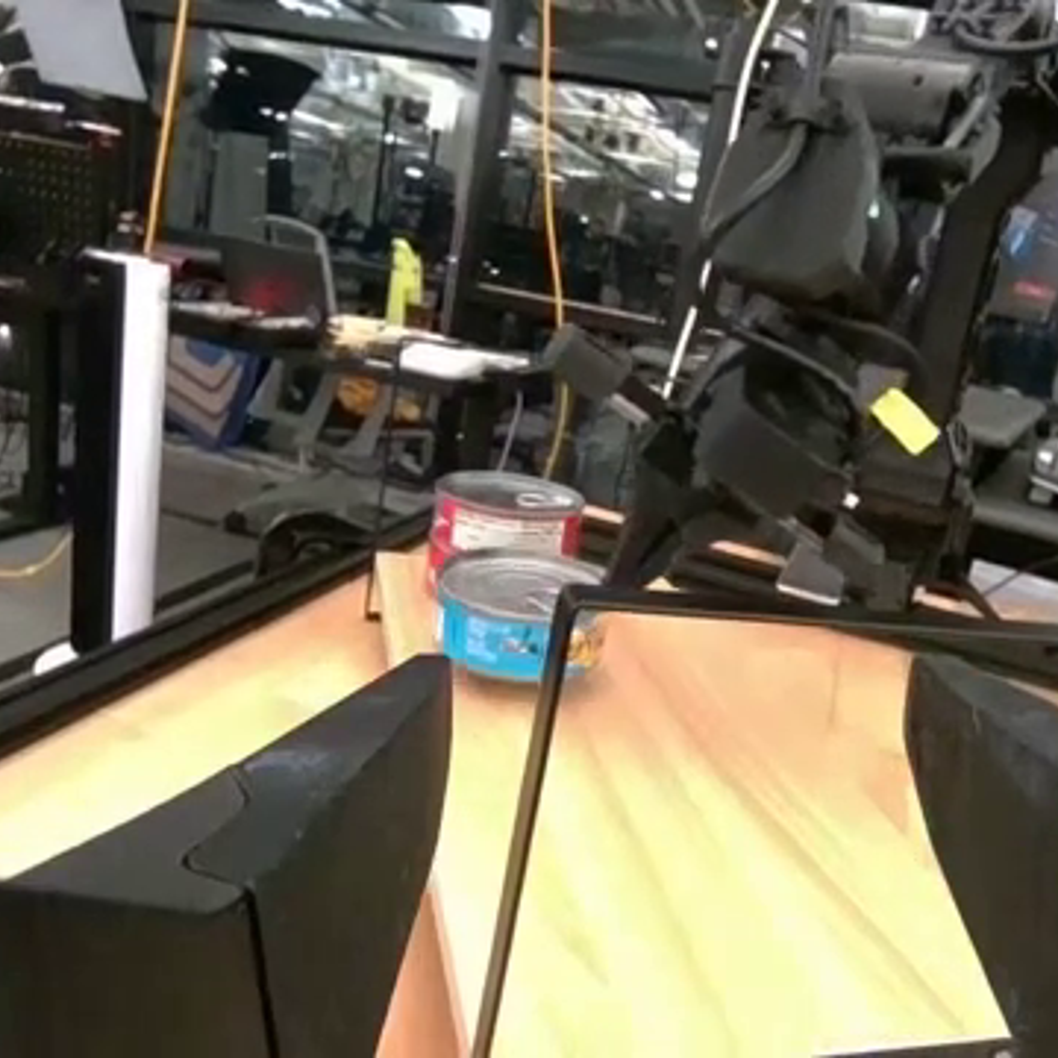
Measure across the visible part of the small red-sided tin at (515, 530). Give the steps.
Real size: about 8.0 cm
Edge pixels: (433, 530), (577, 530)
Size in the image = 577 - 433 = 144 px
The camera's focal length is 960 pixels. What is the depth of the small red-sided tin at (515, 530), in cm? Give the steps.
Depth = focal length * real size / size in the image = 960 * 8.0 / 144 = 53.3 cm
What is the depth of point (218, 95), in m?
3.62
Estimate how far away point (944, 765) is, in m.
0.10
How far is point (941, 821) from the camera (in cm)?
9.7
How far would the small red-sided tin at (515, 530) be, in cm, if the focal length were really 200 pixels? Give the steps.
Depth = focal length * real size / size in the image = 200 * 8.0 / 144 = 11.1 cm
